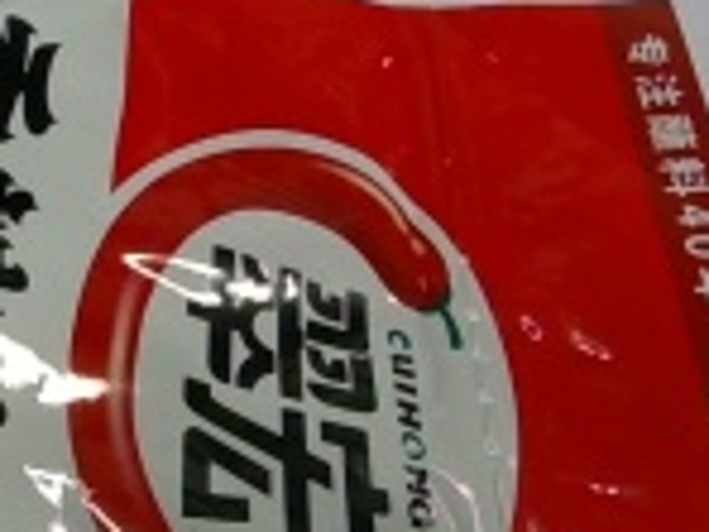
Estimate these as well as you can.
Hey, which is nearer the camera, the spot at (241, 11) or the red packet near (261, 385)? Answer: The red packet near (261, 385)
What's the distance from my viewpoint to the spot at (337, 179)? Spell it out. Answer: Seventeen centimetres
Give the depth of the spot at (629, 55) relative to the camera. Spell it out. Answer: Nineteen centimetres
